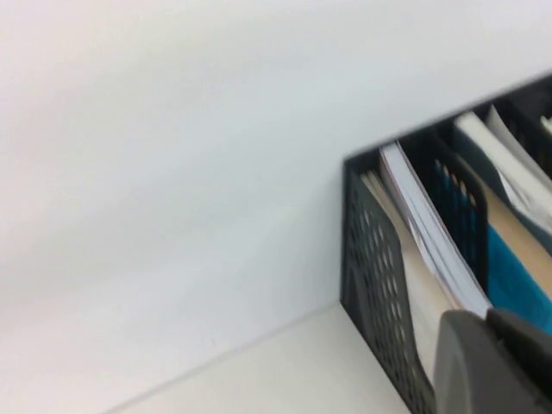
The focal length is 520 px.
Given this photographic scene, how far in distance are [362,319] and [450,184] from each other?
0.699 feet

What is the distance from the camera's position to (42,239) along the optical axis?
405mm

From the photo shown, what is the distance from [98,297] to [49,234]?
10.3cm

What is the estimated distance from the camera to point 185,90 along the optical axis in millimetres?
363

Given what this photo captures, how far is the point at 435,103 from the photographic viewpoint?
48.8 centimetres

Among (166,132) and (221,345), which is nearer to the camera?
(166,132)

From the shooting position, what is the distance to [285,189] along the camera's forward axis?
48.8 centimetres

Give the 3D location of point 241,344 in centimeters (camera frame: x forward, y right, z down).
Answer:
(66.4, -4.0, 16.6)

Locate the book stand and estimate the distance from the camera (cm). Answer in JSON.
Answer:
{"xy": [373, 260], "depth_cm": 50.0}

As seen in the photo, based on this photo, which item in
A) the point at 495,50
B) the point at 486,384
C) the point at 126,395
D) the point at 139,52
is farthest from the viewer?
the point at 126,395

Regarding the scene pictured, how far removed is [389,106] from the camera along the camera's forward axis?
1.536 ft

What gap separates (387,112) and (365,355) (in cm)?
31.6

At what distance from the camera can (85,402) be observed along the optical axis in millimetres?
612

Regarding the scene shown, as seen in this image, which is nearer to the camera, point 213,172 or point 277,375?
point 213,172

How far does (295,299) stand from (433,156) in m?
0.256

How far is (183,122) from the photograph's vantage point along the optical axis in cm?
38.2

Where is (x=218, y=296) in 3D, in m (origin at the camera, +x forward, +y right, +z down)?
(0.570, -0.060, 0.090)

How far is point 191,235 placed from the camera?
1.562 ft
